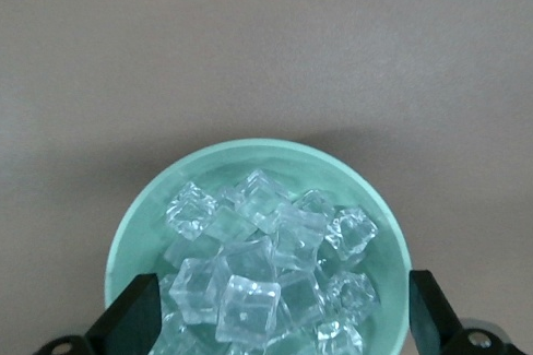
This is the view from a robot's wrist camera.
Q: how wide the ice @ (x=248, y=302) is?
A: 28 millimetres
Q: Say the depth of the pale green bowl @ (x=301, y=167).
A: 196 millimetres
